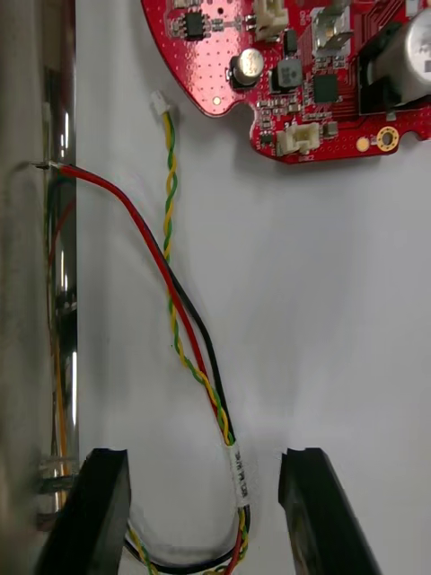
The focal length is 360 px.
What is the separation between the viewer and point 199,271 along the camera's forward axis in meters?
0.108

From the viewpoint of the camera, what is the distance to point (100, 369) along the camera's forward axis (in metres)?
0.117

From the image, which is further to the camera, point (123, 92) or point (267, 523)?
point (267, 523)

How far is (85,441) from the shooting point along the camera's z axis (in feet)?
0.406

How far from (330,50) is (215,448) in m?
0.122

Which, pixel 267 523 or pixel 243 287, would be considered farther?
pixel 267 523

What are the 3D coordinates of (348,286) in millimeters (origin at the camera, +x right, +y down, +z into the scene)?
(43, 0, 107)

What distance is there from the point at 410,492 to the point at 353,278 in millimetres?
82

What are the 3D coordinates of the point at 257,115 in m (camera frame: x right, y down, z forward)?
(0.012, -0.042, 0.086)

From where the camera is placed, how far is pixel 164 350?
0.114 meters

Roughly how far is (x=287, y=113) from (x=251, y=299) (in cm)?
5.2

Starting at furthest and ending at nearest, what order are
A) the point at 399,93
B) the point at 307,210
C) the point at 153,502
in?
the point at 153,502 > the point at 307,210 > the point at 399,93

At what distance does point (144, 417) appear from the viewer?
0.120m

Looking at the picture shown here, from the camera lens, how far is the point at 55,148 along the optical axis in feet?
0.323

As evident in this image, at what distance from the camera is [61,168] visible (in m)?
0.101

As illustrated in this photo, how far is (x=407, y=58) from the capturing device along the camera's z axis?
7.2 cm

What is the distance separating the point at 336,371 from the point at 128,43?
11.4 cm

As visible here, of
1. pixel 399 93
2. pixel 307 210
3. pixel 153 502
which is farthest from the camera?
pixel 153 502

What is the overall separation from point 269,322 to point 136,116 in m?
0.072

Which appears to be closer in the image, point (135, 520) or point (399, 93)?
point (399, 93)

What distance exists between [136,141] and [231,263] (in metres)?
0.044

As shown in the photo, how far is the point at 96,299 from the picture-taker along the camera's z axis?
11.1 cm

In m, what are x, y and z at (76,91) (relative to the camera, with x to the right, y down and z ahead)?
(-0.036, -0.054, 0.098)
